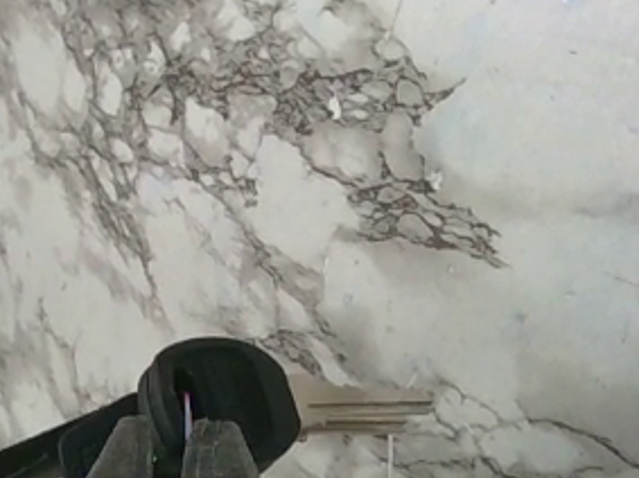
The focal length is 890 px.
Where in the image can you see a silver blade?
(366, 411)

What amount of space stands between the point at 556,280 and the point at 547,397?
0.034 meters

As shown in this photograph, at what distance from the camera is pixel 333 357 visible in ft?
1.073

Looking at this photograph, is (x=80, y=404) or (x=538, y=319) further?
(x=80, y=404)

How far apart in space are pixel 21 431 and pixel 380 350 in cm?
33.4

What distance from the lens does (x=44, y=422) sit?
526mm

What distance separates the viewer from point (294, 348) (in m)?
0.344

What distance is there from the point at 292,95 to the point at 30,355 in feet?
0.945

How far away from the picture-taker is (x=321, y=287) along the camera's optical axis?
0.332m

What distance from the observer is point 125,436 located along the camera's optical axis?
4.93 inches

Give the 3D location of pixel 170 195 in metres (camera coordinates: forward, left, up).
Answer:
(0.412, 0.070, 0.020)

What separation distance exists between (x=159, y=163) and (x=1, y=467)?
261mm

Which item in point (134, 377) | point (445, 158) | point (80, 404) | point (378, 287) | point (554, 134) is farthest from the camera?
point (80, 404)

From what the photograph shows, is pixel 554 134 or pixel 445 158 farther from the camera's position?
pixel 445 158

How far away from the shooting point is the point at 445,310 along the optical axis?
28.7cm

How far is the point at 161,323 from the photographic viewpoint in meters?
0.418

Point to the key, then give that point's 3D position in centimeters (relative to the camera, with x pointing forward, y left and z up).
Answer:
[222,393], at (16.4, 1.8, -2.9)

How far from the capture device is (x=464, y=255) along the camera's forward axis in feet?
0.925

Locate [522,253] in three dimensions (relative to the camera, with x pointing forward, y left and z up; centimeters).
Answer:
(26.6, -5.8, -0.5)
